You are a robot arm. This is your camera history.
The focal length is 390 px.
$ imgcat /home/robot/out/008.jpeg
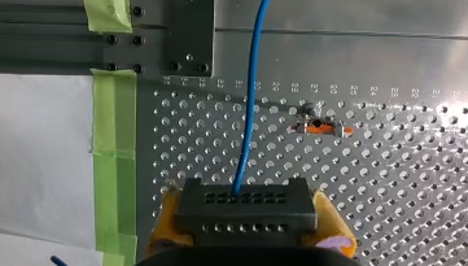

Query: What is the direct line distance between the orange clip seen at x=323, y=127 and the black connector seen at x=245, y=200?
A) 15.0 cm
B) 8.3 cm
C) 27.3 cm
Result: A) 15.0 cm
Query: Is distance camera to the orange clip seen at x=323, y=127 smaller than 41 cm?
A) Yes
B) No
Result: A) Yes
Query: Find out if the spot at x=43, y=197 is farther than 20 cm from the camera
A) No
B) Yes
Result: B) Yes
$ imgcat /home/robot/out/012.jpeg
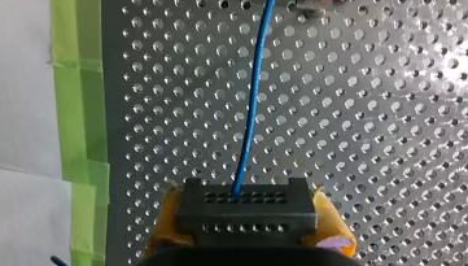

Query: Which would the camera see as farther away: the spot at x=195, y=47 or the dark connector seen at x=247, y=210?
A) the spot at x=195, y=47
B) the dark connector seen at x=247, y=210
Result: A) the spot at x=195, y=47
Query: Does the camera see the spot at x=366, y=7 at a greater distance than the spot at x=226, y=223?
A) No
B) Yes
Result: B) Yes
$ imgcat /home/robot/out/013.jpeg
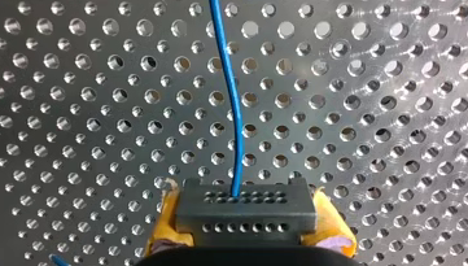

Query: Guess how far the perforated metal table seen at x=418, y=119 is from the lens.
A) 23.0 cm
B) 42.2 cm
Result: A) 23.0 cm
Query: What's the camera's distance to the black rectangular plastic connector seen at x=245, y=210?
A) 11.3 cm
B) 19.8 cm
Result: A) 11.3 cm
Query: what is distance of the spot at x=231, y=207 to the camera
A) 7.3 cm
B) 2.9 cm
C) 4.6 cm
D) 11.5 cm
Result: D) 11.5 cm
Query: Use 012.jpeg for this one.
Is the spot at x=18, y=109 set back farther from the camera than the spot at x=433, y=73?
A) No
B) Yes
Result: B) Yes
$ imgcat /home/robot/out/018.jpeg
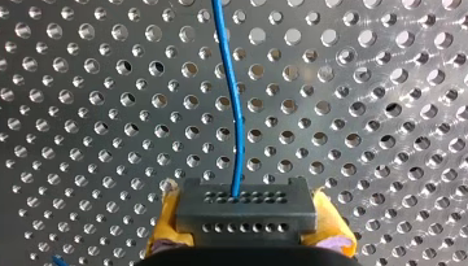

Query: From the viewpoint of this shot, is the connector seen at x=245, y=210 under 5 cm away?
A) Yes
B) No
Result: B) No
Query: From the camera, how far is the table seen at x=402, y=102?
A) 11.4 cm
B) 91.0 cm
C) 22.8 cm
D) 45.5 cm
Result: C) 22.8 cm
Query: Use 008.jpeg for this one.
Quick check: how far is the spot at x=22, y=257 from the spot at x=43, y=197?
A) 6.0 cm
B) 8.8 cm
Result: B) 8.8 cm
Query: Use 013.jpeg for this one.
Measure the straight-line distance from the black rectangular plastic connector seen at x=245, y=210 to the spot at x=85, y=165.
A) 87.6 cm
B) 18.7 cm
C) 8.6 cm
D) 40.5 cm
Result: B) 18.7 cm
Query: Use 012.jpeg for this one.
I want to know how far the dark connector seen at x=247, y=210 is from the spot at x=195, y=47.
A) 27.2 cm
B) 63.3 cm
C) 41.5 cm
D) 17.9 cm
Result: A) 27.2 cm
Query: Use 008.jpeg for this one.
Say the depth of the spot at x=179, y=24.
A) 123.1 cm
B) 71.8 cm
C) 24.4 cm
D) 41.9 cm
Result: D) 41.9 cm
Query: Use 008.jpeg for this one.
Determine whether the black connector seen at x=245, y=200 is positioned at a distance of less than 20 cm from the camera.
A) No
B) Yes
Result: B) Yes
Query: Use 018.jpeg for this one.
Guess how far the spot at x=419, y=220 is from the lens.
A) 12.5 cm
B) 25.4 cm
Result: B) 25.4 cm
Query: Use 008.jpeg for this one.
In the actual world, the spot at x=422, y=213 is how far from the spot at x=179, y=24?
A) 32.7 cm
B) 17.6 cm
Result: A) 32.7 cm
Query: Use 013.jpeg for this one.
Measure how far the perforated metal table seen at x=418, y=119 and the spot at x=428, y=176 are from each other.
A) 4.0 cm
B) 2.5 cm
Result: A) 4.0 cm
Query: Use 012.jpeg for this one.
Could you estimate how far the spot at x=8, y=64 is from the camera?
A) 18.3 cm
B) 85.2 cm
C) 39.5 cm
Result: C) 39.5 cm
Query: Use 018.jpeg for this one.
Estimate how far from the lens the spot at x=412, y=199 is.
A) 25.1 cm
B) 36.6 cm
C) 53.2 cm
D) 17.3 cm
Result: A) 25.1 cm
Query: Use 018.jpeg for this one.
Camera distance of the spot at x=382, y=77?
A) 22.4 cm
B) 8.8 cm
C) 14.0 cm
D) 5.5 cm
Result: A) 22.4 cm
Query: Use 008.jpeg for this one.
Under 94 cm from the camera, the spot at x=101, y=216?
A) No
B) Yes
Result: B) Yes
